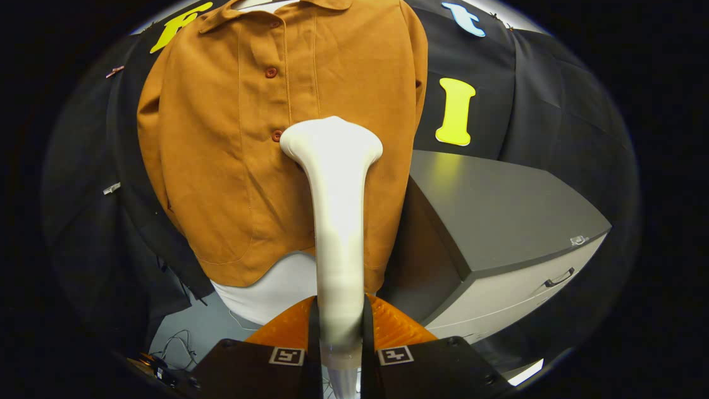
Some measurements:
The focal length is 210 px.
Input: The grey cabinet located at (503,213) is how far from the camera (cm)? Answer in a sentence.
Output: In this image, the depth of the grey cabinet located at (503,213) is roughly 19.7 cm.
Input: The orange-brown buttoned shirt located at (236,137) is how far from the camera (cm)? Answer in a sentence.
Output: In this image, the depth of the orange-brown buttoned shirt located at (236,137) is roughly 21.7 cm.
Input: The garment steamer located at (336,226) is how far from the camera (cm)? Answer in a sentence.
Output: In this image, the depth of the garment steamer located at (336,226) is roughly 12.4 cm.
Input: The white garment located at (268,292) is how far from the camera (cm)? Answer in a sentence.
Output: In this image, the depth of the white garment located at (268,292) is roughly 31.8 cm.
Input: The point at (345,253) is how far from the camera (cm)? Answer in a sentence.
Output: In this image, the depth of the point at (345,253) is roughly 11.9 cm.
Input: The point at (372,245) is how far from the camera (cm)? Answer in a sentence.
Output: In this image, the depth of the point at (372,245) is roughly 29.6 cm.
